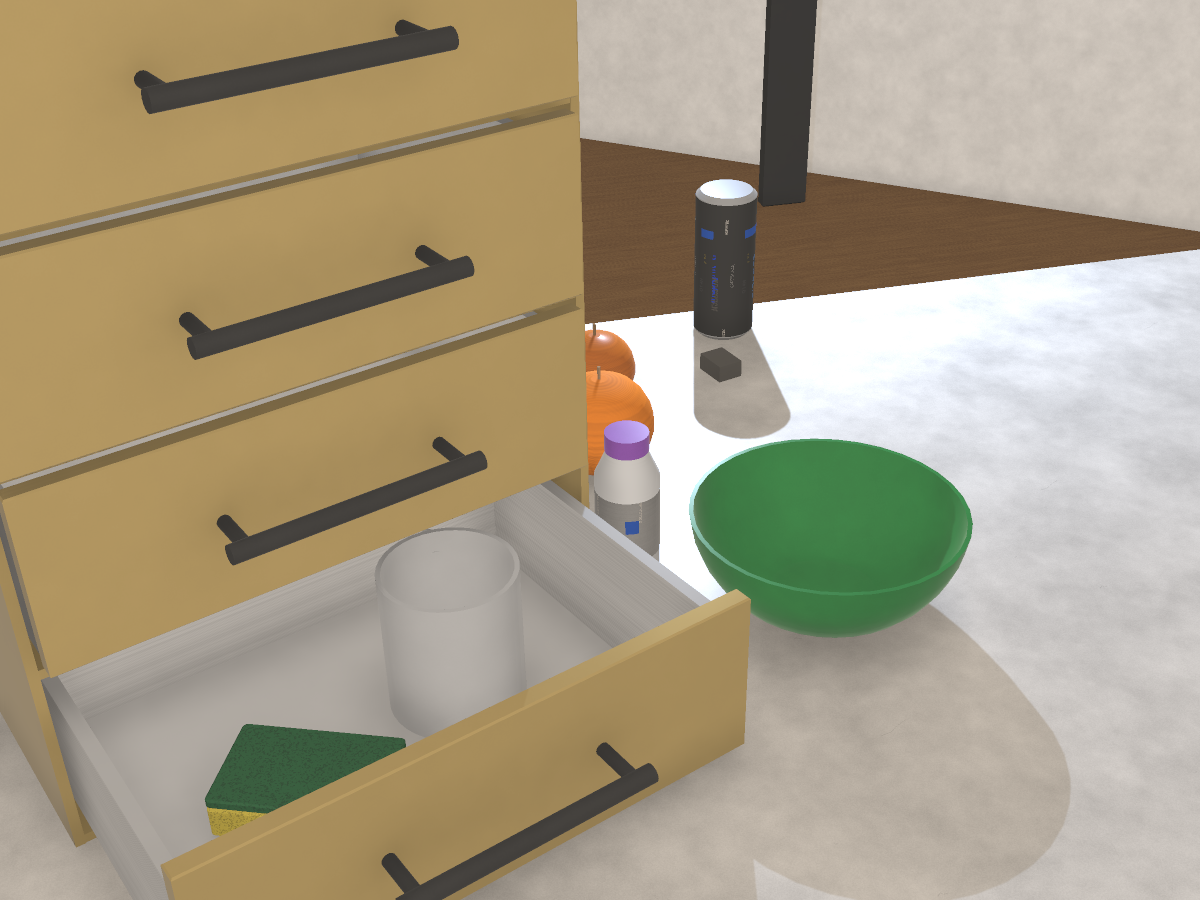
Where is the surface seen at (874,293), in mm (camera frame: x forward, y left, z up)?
(1375, -260, 148)

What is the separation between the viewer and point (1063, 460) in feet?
3.659

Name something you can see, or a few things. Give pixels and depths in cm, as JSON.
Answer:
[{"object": "can", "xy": [724, 258], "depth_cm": 125.2}, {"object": "bottle", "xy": [629, 485], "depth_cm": 95.4}]

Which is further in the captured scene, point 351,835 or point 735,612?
point 735,612

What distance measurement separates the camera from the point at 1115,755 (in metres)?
0.840

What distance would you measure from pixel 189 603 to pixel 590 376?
1.350ft

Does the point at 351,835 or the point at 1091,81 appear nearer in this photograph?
the point at 351,835

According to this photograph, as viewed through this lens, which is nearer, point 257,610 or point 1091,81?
point 257,610

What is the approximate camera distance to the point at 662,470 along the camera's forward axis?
1113mm

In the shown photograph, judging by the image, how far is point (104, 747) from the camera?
84.7 cm

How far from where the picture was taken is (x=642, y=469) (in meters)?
0.956

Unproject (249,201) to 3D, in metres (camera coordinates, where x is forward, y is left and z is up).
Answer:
(0.681, 0.164, 0.117)

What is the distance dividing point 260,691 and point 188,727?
0.048 metres

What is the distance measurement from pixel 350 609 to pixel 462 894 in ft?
0.852

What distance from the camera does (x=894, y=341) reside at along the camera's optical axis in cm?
129.0

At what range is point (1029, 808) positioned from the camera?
31.71 inches

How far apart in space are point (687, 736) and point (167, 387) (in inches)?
13.26

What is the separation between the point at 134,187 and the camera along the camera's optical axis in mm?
645
